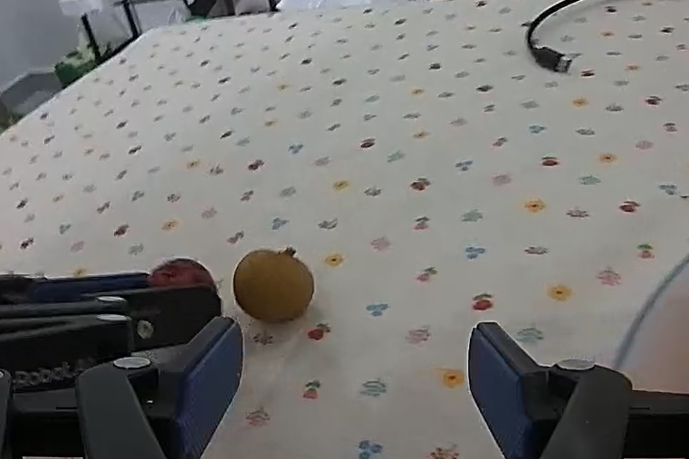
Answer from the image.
the green-brown round fruit @ [271, 282] how wide
0.028 m
